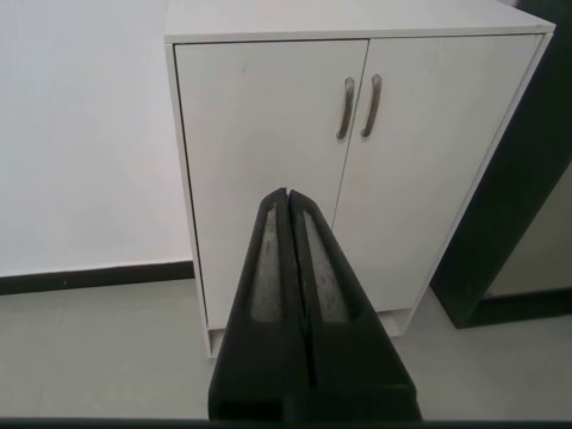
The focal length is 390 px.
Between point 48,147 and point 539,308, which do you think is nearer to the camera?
point 48,147

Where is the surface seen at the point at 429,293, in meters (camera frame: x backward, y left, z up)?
(-1.296, -0.461, -0.257)

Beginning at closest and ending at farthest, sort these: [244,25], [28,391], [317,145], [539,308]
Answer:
[244,25] < [317,145] < [28,391] < [539,308]

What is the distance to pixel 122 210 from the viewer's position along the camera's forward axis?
3.394ft

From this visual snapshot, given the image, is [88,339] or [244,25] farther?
[88,339]

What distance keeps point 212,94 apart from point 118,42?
0.366 m

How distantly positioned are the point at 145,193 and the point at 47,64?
372 millimetres

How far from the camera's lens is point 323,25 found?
549mm

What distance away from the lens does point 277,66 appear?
1.814 ft

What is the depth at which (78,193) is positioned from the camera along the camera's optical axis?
3.196 feet

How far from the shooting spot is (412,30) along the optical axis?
22.27 inches

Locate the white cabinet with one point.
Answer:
[354, 142]

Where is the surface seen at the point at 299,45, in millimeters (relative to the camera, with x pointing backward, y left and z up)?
(-543, -18, 233)

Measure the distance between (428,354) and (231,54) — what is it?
1007mm

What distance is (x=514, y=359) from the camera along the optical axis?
1169 millimetres

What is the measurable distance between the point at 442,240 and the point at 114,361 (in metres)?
0.904

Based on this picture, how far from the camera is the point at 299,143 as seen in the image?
648 mm

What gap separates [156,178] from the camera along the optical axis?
990mm
